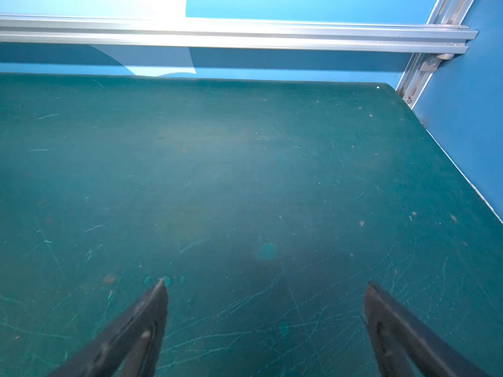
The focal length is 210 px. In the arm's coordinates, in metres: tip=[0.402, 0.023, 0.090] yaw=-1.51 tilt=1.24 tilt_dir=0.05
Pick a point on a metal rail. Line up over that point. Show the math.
Metal rail: pixel (437, 37)
Where the gripper would land: (258, 342)
Offset right in the picture ≈ 0.272 m
Offset up in the picture ≈ 0.355 m
Picture right, in the arm's axes = (cos(yaw), sin(yaw)) = (cos(-1.51), sin(-1.51)) = (0.061, -0.998)
Picture up, in the arm's axes = (-sin(yaw), cos(yaw)) = (0.998, 0.061)
Move = offset right * picture right + offset up * picture up = 0.272 * (0.061, -0.998) + 0.355 * (0.998, 0.061) = (0.371, -0.250) m
Goal = tip + move = (0.402, 0.023) + (0.371, -0.250) = (0.773, -0.227) m
Distance to move = sqrt(0.371^2 + (-0.250)^2) = 0.447 m
Lined up to begin with (within 0.02 m)? 0.447 >= 0.02, so no
